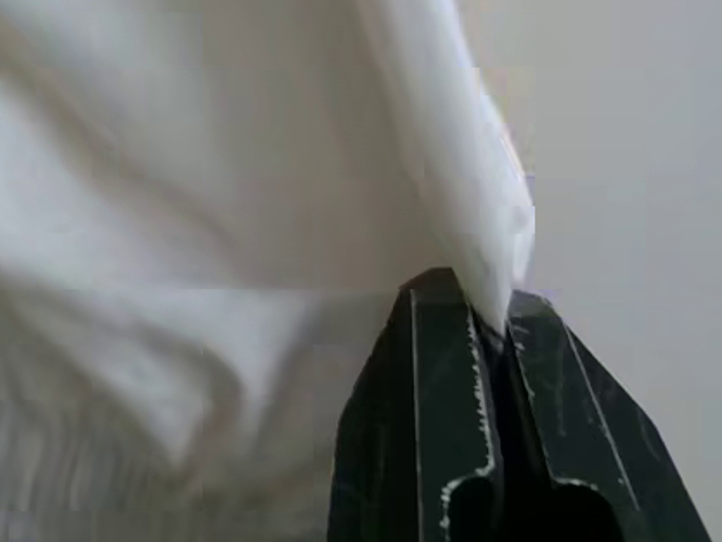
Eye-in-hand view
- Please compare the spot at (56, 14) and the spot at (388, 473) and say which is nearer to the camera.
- the spot at (388, 473)
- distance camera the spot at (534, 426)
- roughly 0.063m
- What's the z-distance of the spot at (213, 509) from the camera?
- roughly 0.101m
